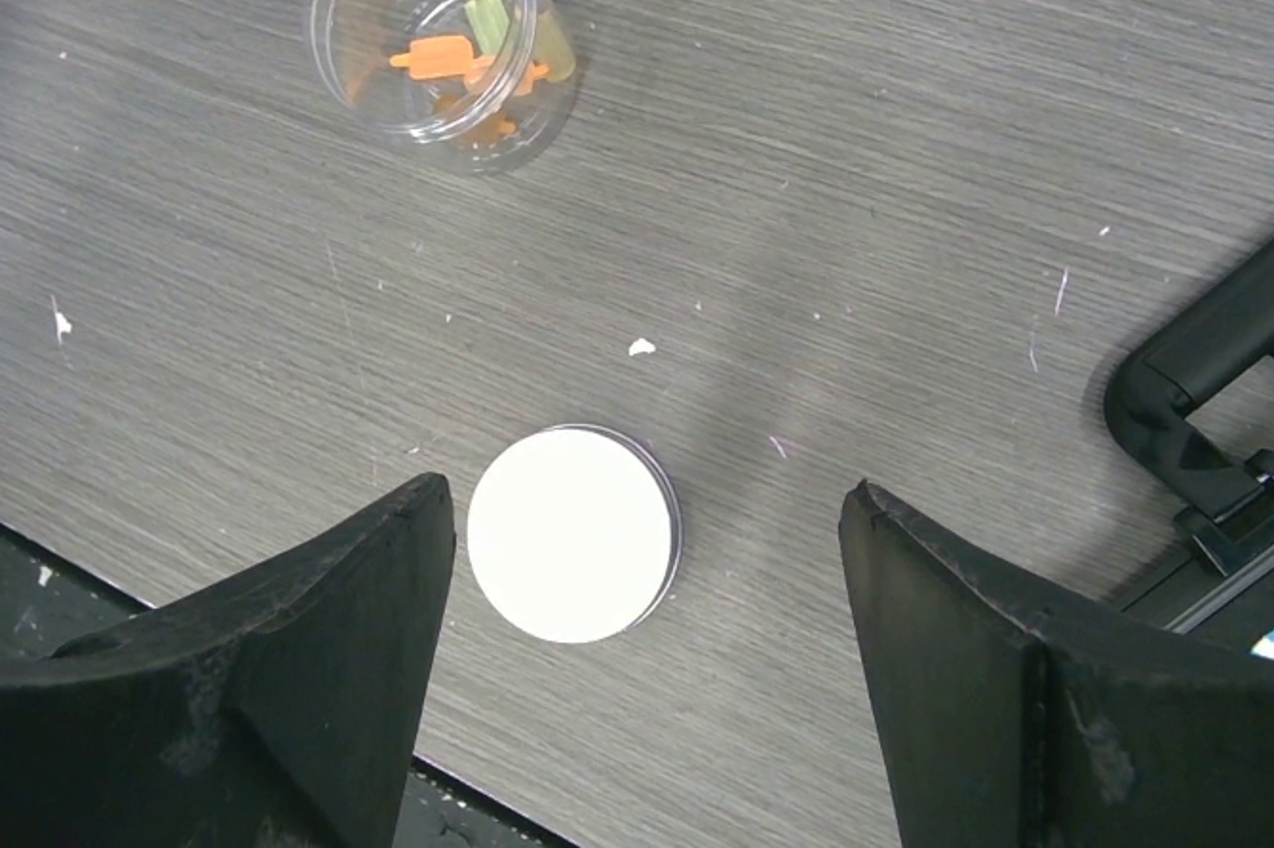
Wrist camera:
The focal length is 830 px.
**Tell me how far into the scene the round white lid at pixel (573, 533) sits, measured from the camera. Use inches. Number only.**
12.3

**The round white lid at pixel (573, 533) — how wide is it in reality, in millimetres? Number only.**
84

